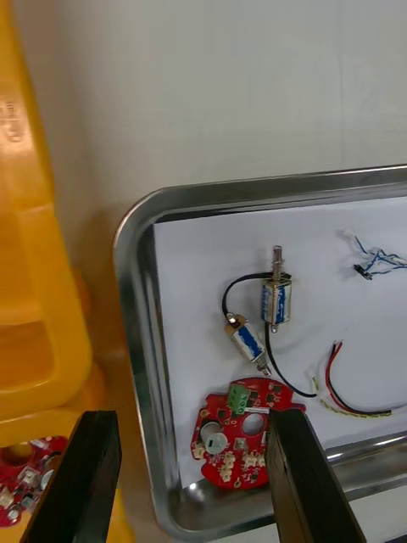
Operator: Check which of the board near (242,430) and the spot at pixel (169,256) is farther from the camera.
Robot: The board near (242,430).
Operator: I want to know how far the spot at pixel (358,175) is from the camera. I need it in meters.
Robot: Approx. 0.20 m.
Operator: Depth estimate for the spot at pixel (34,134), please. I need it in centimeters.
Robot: Approx. 13 cm.
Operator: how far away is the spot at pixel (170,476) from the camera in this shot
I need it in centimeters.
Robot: Approx. 25 cm.
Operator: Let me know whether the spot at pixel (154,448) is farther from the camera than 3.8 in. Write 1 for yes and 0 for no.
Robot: 1
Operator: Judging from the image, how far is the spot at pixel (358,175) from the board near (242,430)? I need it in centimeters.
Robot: Approx. 20 cm.
